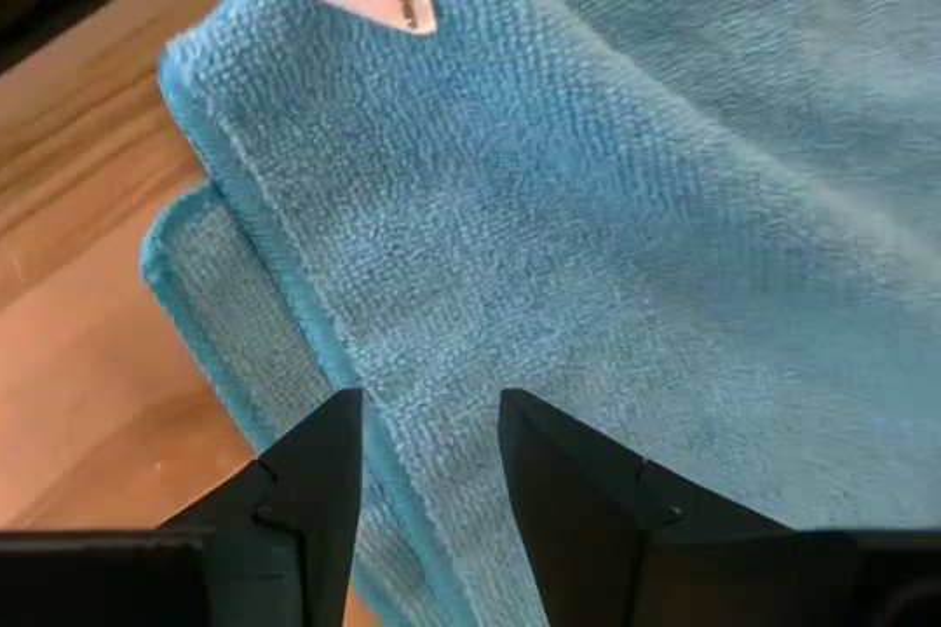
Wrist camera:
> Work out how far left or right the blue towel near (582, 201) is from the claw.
0.032 m right
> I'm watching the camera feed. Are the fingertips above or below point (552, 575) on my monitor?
above
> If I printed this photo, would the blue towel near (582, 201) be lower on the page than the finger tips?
no
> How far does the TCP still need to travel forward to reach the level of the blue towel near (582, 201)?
around 0.028 m
